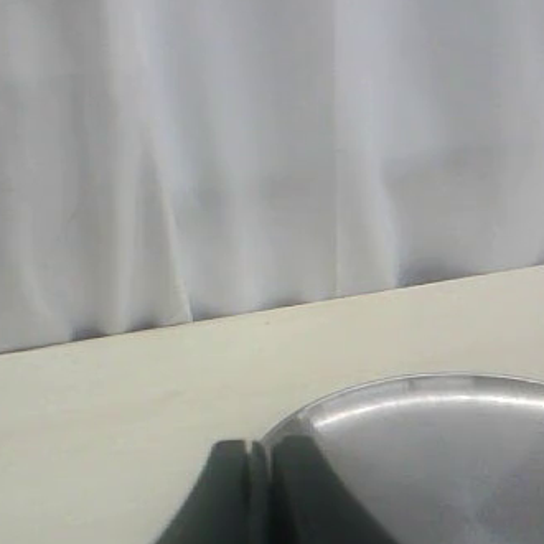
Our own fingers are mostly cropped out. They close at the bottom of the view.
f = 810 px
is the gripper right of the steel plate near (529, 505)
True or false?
false

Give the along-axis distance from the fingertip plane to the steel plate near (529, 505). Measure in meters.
0.266

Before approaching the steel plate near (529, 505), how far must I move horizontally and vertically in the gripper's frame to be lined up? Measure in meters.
0.139 to the right; 0.170 down

